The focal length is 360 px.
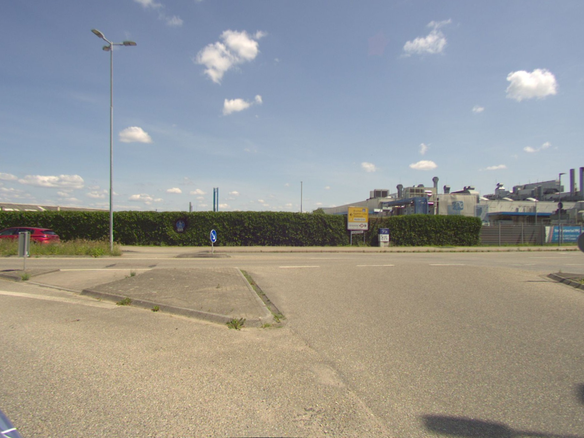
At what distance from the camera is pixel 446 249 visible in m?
29.6

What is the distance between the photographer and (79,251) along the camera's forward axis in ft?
52.8

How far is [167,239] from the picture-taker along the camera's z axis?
25.6 m

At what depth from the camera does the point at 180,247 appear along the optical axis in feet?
84.1

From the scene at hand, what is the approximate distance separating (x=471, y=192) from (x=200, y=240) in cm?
5643

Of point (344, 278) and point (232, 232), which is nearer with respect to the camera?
point (344, 278)

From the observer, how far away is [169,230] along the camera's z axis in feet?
84.1

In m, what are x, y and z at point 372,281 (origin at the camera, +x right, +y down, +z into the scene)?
(2.17, 1.67, 10.12)

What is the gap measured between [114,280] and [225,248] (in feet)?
53.7

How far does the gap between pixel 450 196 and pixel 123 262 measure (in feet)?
195

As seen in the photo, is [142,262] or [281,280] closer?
[281,280]

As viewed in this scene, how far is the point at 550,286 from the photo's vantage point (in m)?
9.32

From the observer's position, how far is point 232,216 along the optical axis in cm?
2629

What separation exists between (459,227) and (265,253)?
17432mm

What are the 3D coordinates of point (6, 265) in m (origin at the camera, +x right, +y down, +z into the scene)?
(-11.03, 1.75, 13.37)

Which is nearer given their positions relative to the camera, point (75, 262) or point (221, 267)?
point (221, 267)

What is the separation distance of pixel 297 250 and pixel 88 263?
14454 millimetres

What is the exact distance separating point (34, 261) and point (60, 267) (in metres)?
2.71

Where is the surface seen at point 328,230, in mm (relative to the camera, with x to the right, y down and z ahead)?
(2699, 851, 27834)

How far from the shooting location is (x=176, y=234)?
25.8m

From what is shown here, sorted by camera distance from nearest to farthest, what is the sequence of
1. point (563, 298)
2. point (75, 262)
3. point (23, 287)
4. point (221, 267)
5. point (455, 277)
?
point (563, 298)
point (23, 287)
point (455, 277)
point (221, 267)
point (75, 262)

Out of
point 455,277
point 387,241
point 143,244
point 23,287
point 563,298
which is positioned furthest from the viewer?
point 387,241

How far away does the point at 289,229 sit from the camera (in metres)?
27.0
